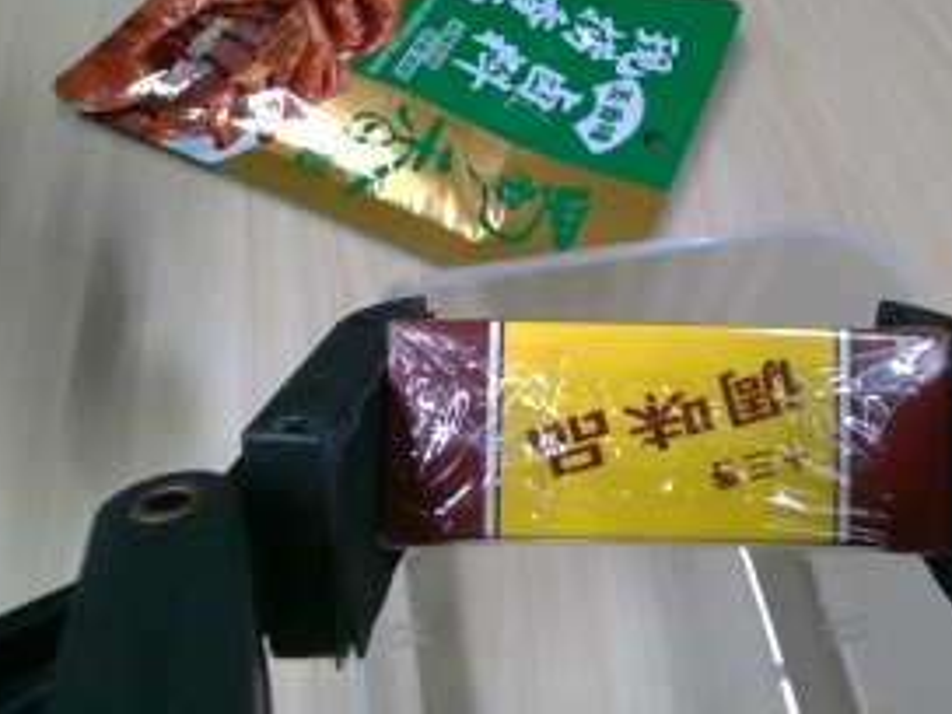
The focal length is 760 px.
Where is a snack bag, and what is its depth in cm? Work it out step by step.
Pixel: (446, 85)
Opposite edges: (152, 0), (681, 160)
Apparent span = √((681 − 152)² + (160 − 0)²) = 553 px
Real span ≈ 22.6 cm
Depth = focal length × real span / apparent span = 760 × 22.6 / 553 = 31.1 cm
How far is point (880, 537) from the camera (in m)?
0.08
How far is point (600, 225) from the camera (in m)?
0.28
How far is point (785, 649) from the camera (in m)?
0.23
